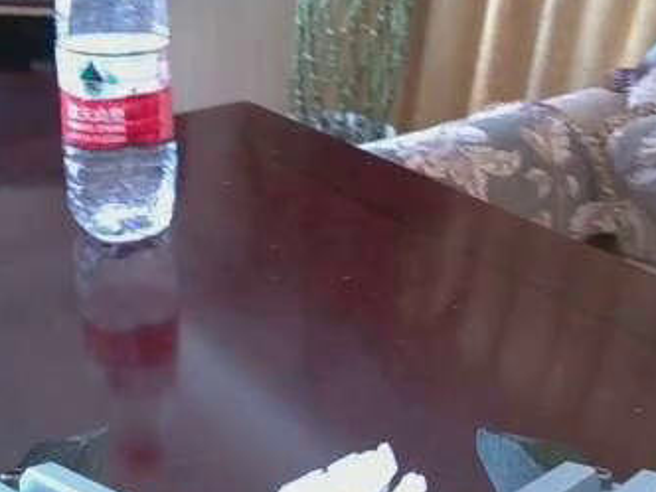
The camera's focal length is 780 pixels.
(1) What's the camera depth reading for the surface at 427,431?
A: 0.692 m
B: 0.338 m
C: 0.165 m
Solution: B
(2) Depth estimate for the crumpled white paper scrap at 350,479, please.
A: 0.151 m
B: 0.089 m
C: 0.053 m
D: 0.257 m
Solution: D
(3) Estimate how far the surface at 214,415 lies from the crumpled white paper scrap at 350,479 in the physical scene.
A: 0.055 m
B: 0.103 m
Solution: B
(4) please estimate depth for the surface at 214,415
A: 0.087 m
B: 0.341 m
C: 0.216 m
D: 0.137 m
Solution: B
(5) am i right that the surface at 281,85 is further from camera than the surface at 639,147
A: No
B: Yes
Solution: B
(6) Determine whether the surface at 599,56 is positioned at a distance of less than 1 m from the camera.
A: No
B: Yes
Solution: A
